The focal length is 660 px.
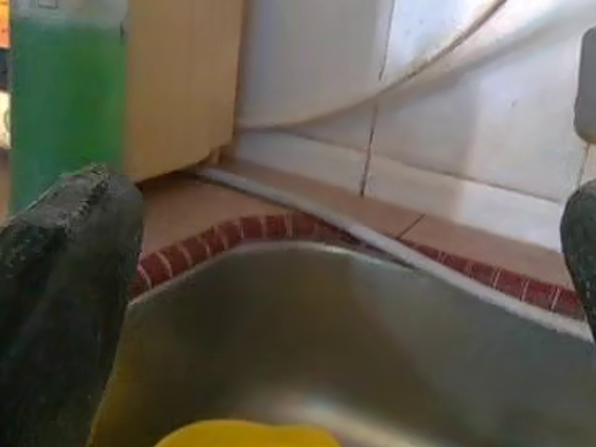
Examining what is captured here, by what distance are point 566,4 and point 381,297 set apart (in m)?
0.235

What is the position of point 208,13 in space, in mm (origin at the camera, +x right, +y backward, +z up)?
(-66, -461, 152)

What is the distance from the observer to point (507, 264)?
45.0cm

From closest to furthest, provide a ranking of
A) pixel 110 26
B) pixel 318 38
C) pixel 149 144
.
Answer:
pixel 110 26 → pixel 149 144 → pixel 318 38

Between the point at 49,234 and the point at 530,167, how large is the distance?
0.446 meters

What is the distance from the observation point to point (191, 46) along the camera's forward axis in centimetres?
45.3

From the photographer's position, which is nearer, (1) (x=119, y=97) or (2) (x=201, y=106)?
(1) (x=119, y=97)

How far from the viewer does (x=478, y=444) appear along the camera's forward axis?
0.449m

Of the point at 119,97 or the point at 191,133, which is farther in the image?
the point at 191,133

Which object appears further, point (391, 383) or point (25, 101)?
point (391, 383)

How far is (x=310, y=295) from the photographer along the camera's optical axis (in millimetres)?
459

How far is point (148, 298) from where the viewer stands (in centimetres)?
37.0

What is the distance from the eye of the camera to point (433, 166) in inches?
19.91

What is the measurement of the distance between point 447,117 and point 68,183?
433 mm

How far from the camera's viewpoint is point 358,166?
1.755 feet

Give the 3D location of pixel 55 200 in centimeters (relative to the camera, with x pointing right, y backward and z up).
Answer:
(-3.1, -8.2, 0.3)

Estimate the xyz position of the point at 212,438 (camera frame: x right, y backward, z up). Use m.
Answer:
(-0.051, -0.395, -0.126)

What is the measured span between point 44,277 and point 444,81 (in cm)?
45.1

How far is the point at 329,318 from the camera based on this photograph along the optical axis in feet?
1.519

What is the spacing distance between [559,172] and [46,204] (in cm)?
44.0

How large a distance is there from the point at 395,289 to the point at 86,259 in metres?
0.384

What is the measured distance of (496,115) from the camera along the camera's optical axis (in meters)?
0.472

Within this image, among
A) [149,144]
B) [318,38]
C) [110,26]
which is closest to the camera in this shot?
[110,26]
